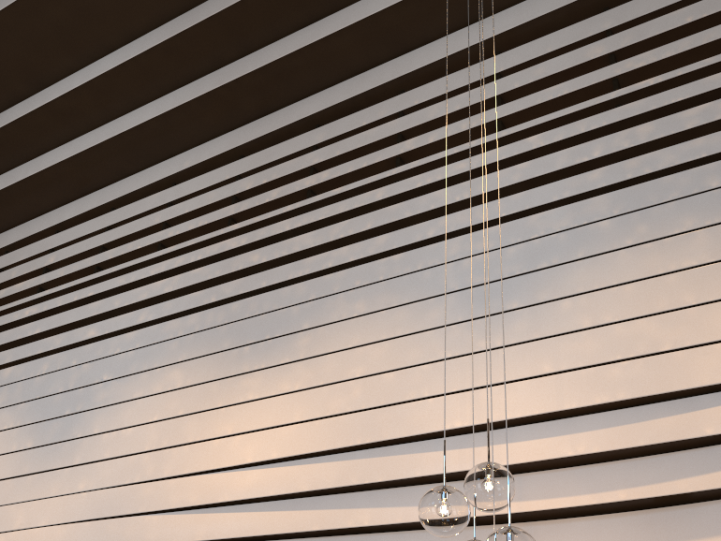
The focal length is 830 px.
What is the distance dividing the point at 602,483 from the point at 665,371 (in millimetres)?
497

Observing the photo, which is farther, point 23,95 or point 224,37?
point 23,95

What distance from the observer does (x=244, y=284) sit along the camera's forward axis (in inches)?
186

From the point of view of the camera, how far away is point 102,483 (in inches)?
174

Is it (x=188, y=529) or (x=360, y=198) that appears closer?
(x=188, y=529)

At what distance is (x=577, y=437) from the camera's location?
3.30 m

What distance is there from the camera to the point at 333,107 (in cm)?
527

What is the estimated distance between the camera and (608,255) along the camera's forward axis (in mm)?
3656

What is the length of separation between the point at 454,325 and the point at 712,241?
111cm

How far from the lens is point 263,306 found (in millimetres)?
4554

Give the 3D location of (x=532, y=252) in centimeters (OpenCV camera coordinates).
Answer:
(78, -8, 386)

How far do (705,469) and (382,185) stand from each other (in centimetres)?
237

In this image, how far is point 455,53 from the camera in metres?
4.92

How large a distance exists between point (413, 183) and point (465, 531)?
188cm

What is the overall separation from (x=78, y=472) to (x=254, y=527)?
1.35m

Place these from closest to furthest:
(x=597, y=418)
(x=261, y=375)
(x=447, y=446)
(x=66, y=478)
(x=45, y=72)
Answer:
(x=597, y=418) < (x=447, y=446) < (x=261, y=375) < (x=66, y=478) < (x=45, y=72)

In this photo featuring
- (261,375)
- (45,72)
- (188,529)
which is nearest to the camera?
(188,529)

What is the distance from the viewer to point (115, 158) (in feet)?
19.6

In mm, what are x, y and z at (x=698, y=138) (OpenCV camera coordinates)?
(1452, -558, 3774)

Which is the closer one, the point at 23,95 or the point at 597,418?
the point at 597,418

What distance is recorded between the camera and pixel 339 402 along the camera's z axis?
3920 mm

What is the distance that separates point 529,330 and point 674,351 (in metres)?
0.60

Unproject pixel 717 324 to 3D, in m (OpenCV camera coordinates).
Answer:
(1.36, 0.21, 3.24)
